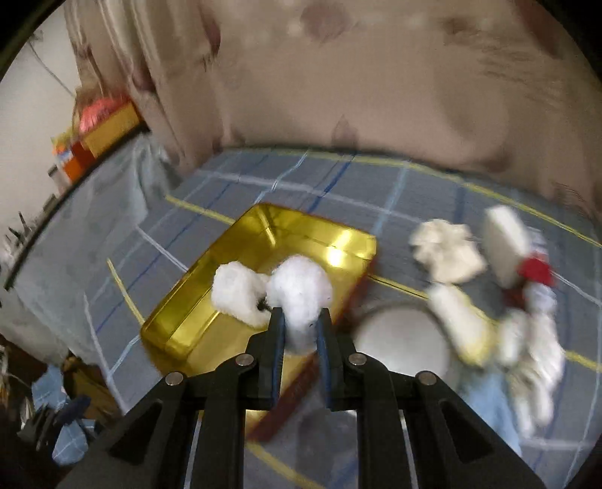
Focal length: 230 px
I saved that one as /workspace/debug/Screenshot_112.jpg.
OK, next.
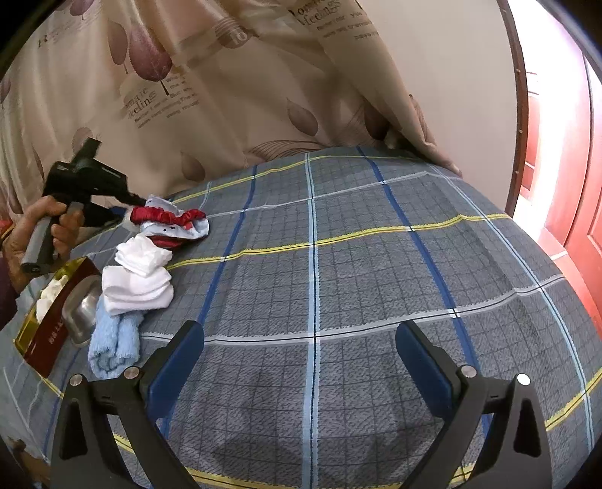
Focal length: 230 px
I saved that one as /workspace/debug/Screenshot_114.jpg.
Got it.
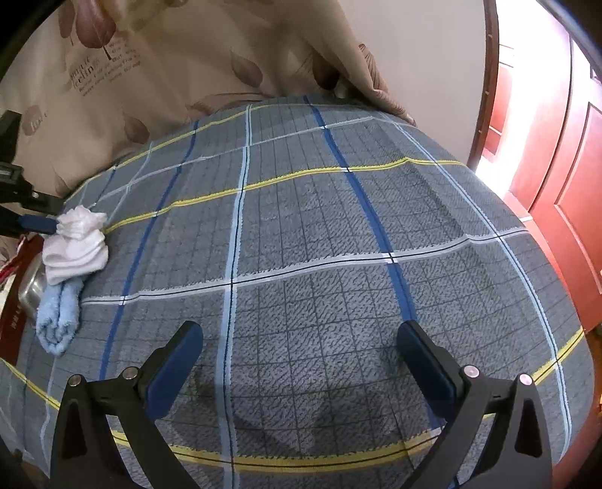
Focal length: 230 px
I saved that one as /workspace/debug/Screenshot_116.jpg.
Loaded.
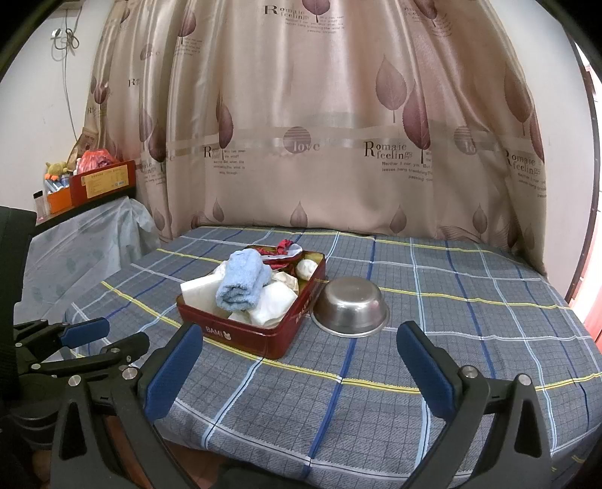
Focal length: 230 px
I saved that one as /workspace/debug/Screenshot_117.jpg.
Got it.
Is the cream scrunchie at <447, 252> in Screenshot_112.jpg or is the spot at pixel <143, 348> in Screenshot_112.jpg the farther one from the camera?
the spot at pixel <143, 348> in Screenshot_112.jpg
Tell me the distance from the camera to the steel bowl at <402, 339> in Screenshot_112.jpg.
approx. 16.3 centimetres
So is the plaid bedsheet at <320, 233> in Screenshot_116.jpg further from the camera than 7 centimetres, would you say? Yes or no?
yes
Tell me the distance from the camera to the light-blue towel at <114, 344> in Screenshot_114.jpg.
approx. 14.4 centimetres
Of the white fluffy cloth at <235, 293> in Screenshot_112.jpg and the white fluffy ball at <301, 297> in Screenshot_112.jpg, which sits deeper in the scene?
the white fluffy cloth
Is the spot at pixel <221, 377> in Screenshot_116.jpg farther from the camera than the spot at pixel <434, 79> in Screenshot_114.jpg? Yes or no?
no
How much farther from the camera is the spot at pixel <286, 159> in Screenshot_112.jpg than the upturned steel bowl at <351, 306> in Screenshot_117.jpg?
14.6 centimetres
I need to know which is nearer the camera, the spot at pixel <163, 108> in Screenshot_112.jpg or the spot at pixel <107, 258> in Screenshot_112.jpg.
the spot at pixel <163, 108> in Screenshot_112.jpg
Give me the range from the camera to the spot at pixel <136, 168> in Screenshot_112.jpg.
approx. 70.0 centimetres
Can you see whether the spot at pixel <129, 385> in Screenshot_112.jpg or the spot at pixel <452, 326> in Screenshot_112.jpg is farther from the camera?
the spot at pixel <129, 385> in Screenshot_112.jpg
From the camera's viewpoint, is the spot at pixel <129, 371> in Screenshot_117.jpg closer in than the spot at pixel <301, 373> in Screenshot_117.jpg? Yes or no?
yes
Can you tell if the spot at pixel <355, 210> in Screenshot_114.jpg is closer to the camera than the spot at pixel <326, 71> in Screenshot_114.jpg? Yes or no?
yes
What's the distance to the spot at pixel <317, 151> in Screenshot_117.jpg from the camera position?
approx. 57.8 centimetres
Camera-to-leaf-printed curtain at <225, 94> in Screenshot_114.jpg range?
approx. 35.2 centimetres
